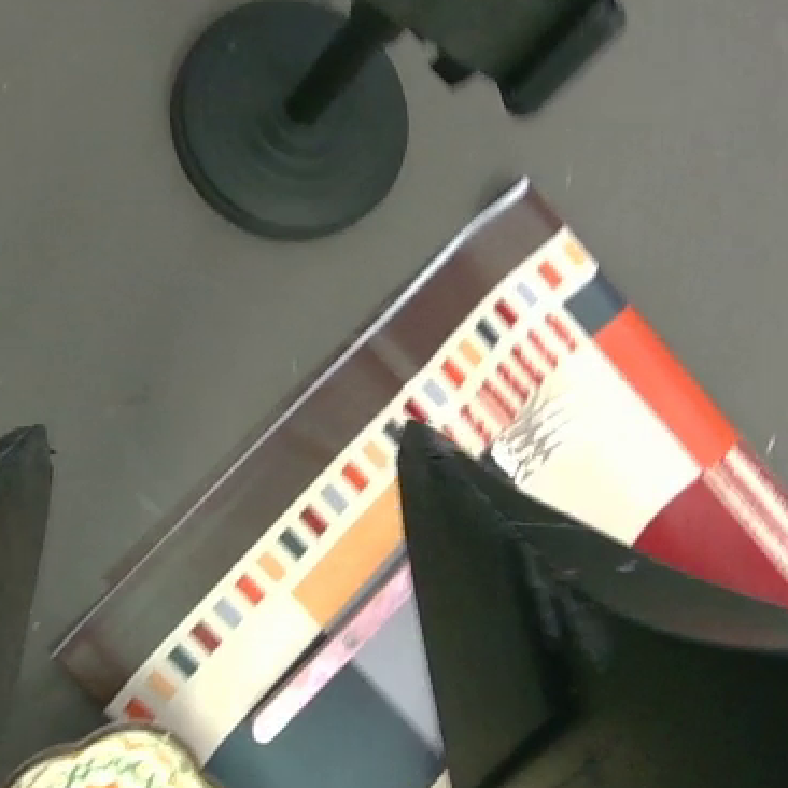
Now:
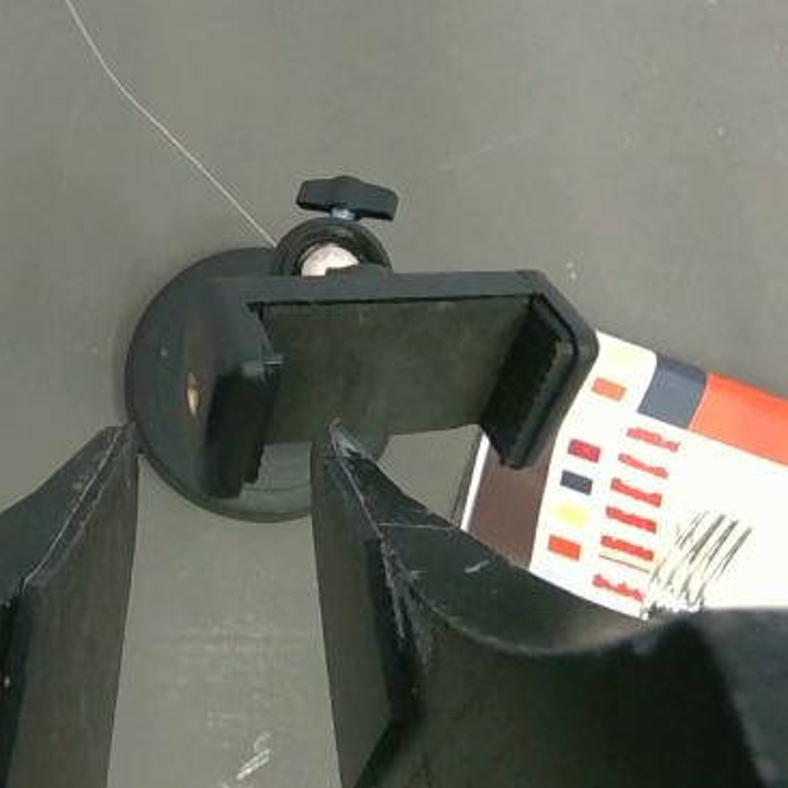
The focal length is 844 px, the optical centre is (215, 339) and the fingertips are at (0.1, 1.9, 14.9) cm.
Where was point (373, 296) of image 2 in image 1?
out of view
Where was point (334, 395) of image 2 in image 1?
out of view
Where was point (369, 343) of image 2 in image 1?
out of view
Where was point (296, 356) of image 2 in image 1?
out of view
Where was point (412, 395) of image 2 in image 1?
[472, 14]
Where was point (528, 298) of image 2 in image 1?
out of view
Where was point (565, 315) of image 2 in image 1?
out of view
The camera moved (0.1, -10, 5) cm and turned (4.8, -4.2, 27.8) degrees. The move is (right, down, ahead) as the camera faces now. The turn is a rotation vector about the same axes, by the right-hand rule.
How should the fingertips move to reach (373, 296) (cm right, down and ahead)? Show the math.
Match in image 1: out of view, so can't triangulate
Depth by eye ≈ 15.0 cm
Right of the camera = (x − centre x) × depth / focal length = (373 − 215) × 15.0 / 844 = 2.8 cm
Down from the camera = (y − centre y) × depth / focal length = (296 − 339) × 15.0 / 844 = -0.8 cm
From the fingertips = (right, down, depth) − fingertips = (2.8, -0.8, 15.0) − (0.1, 1.9, 14.9) = (2.7, -2.7, 0.1) cm
Between the fingers? no
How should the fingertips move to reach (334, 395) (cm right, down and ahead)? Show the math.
Match in image 1: out of view, so can't triangulate
Depth by eye ≈ 15.7 cm
Right of the camera = (x − centre x) × depth / focal length = (334 − 215) × 15.7 / 844 = 2.2 cm
Down from the camera = (y − centre y) × depth / focal length = (395 − 339) × 15.7 / 844 = 1.0 cm
From the fingertips = (right, down, depth) − fingertips = (2.2, 1.0, 15.7) − (0.1, 1.9, 14.9) = (2.1, -0.9, 0.8) cm
Between the fingers? maybe
